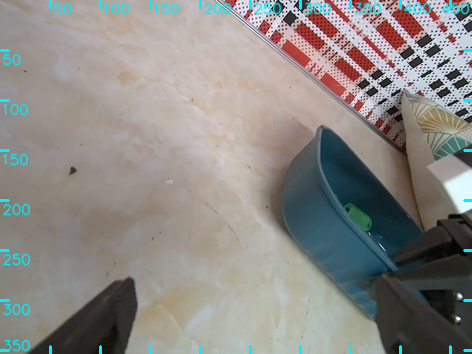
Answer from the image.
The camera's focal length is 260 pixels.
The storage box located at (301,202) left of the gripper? no
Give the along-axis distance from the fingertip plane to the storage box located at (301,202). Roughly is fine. approx. 14 cm
